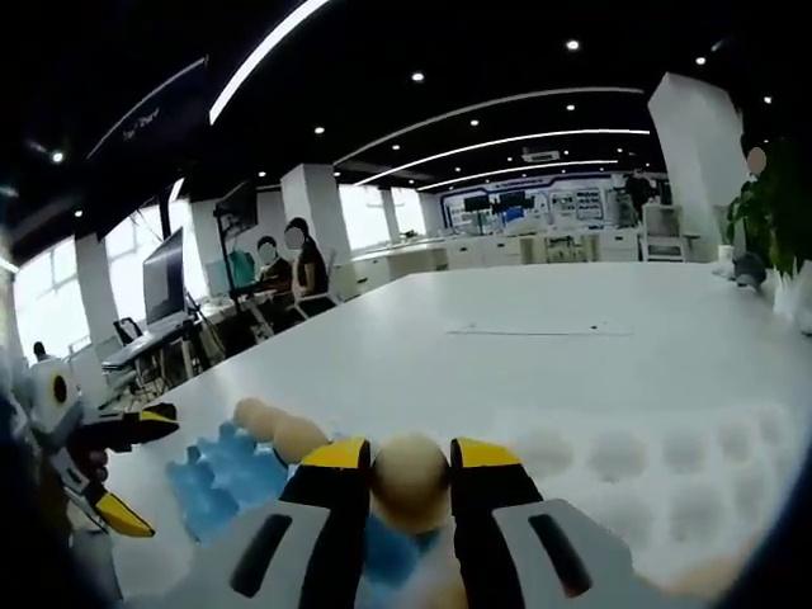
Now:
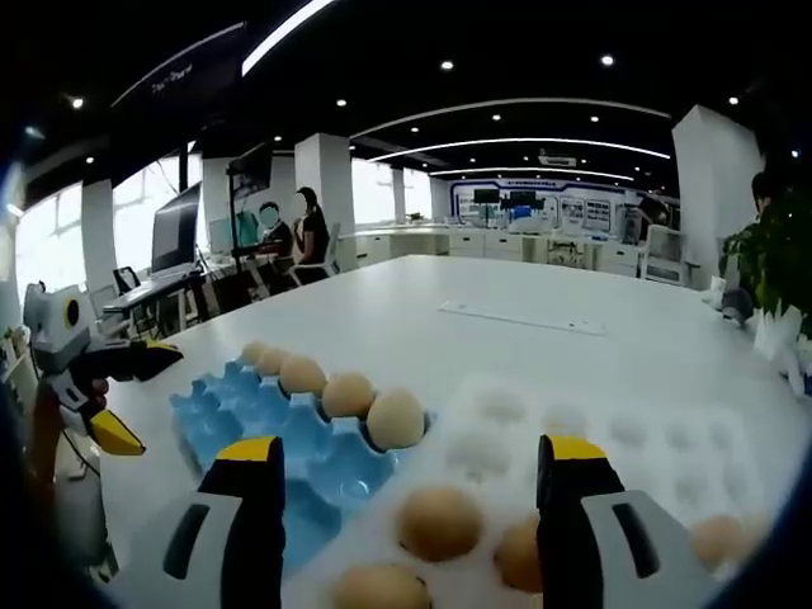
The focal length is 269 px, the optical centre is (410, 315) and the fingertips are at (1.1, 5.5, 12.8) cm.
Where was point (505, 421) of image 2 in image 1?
[557, 467]
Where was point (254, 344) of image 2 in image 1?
[247, 402]
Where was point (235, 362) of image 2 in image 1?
[230, 423]
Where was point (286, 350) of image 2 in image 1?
[280, 409]
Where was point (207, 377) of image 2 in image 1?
[201, 443]
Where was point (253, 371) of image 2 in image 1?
[247, 434]
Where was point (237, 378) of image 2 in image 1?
[232, 443]
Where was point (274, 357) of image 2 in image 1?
[265, 419]
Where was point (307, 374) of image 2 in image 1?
[304, 438]
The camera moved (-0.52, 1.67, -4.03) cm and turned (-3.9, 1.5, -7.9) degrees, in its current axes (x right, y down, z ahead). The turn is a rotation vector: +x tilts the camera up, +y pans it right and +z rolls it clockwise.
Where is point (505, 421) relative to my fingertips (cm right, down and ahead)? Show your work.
Match in image 1: (557, 467)
Lens distortion: too large to triangulate
Depth ≈ 17.1 cm
Right of the camera ≈ 6.8 cm
Down from the camera ≈ 7.6 cm
From the fingertips = (right, down, depth) − fingertips = (6.8, 7.6, 17.1) − (1.1, 5.5, 12.8) = (5.7, 2.1, 4.3) cm
Would closing now pinch that exact spot? no
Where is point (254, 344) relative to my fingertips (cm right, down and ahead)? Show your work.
Match in image 1: (247, 402)
Lens distortion: too large to triangulate
Depth ≈ 25.9 cm
Right of the camera ≈ -17.1 cm
Down from the camera ≈ 3.2 cm
From the fingertips = (right, down, depth) − fingertips = (-17.1, 3.2, 25.9) − (1.1, 5.5, 12.8) = (-18.2, -2.3, 13.1) cm
Would closing now pinch that exact spot? no
